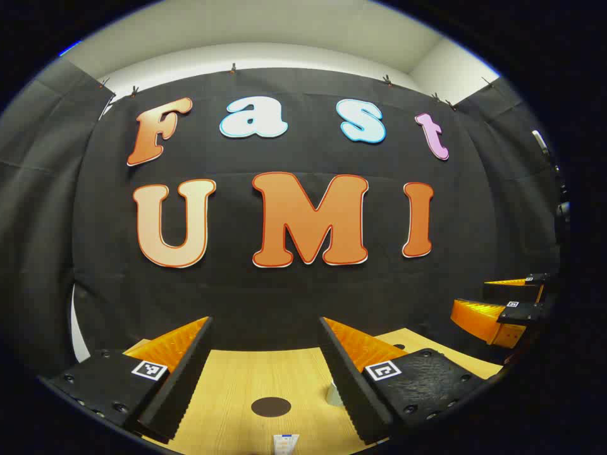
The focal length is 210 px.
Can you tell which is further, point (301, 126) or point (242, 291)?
point (301, 126)

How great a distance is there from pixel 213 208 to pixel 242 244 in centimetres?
13.6

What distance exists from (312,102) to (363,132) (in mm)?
219

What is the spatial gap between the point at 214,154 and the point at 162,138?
236 millimetres

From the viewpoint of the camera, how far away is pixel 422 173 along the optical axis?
0.638 m

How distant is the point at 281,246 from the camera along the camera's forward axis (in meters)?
0.508

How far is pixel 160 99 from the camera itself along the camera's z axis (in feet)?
1.660

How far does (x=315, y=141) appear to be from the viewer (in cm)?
58.2

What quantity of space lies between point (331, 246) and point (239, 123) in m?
0.521

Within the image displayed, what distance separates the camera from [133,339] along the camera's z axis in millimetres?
398

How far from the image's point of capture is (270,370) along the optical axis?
1.342ft

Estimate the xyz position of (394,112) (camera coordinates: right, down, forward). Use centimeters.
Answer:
(42.3, -54.8, 66.4)

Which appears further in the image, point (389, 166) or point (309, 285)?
point (389, 166)

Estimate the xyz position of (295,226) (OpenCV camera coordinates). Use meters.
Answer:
(-0.020, -0.003, 0.520)

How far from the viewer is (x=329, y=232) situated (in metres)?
0.539

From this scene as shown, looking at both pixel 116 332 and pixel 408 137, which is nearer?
pixel 116 332

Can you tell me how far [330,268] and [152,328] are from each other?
601 millimetres

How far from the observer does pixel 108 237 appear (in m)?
0.415

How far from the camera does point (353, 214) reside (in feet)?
1.825

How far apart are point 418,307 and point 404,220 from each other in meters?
0.368

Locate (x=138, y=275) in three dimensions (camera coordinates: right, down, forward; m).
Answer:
(-0.479, 0.164, 0.426)
